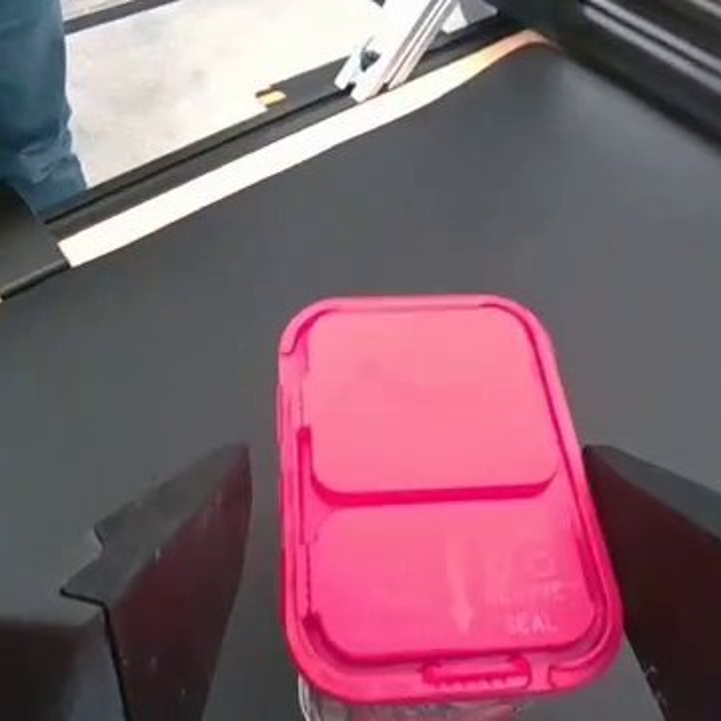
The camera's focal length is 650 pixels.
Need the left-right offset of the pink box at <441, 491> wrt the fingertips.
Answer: 0.002m to the right
